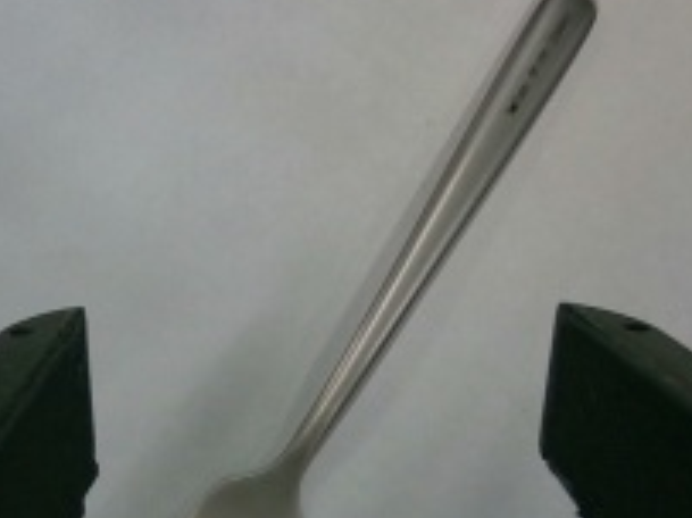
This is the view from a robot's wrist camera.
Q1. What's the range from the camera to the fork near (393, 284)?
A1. Its depth is about 16.2cm.

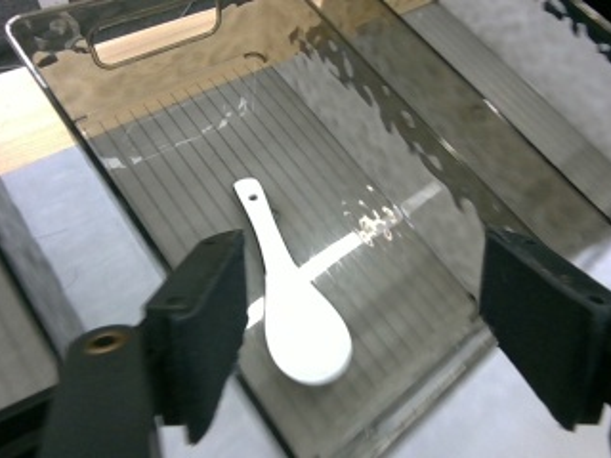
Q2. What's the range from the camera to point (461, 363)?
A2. Its depth is about 24.2cm.

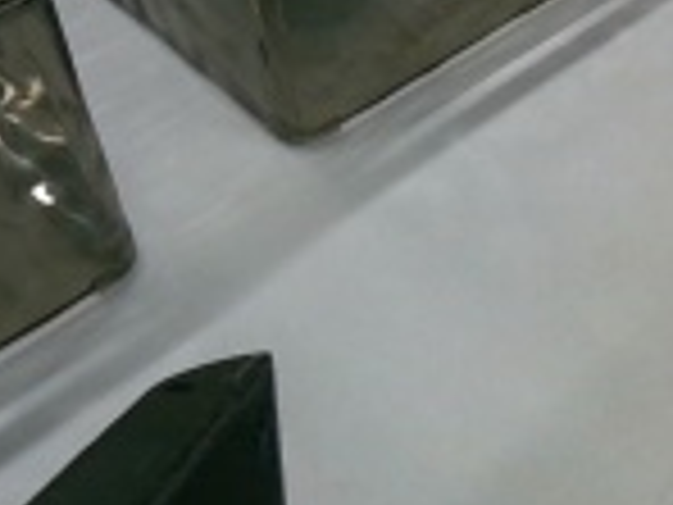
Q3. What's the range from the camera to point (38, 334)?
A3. Its depth is about 23.4cm.

